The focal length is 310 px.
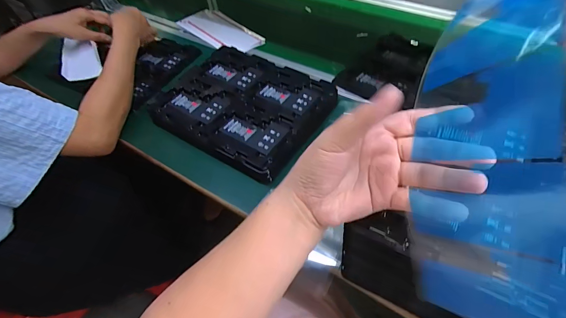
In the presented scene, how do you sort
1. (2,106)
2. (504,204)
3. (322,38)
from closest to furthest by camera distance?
(504,204)
(2,106)
(322,38)

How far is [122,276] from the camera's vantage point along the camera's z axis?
0.810 metres

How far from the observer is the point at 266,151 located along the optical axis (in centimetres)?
48.4

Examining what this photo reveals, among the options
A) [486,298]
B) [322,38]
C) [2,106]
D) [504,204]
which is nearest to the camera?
[486,298]

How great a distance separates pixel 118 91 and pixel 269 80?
0.261m

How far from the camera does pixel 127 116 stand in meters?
0.598

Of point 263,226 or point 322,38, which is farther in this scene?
point 322,38

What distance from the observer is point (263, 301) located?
10.40 inches

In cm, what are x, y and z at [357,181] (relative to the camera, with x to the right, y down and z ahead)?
(6.1, 1.9, 25.0)

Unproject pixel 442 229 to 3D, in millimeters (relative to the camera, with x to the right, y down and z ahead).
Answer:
(134, 59, 253)

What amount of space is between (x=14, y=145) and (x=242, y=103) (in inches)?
13.42

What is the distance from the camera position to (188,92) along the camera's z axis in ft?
1.925

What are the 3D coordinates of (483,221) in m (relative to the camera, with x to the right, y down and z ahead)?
(0.172, 0.053, 0.255)

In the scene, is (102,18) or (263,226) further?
(102,18)

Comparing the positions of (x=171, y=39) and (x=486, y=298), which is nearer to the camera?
(x=486, y=298)

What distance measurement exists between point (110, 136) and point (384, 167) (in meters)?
0.496

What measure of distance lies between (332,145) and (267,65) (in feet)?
1.407

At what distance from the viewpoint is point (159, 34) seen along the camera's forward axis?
768 mm

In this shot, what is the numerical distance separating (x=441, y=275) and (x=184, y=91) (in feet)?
1.694

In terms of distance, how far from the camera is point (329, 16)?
0.784 meters

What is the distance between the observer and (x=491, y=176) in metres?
0.278

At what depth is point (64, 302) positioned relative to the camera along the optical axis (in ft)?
2.394

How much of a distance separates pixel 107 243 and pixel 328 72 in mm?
629
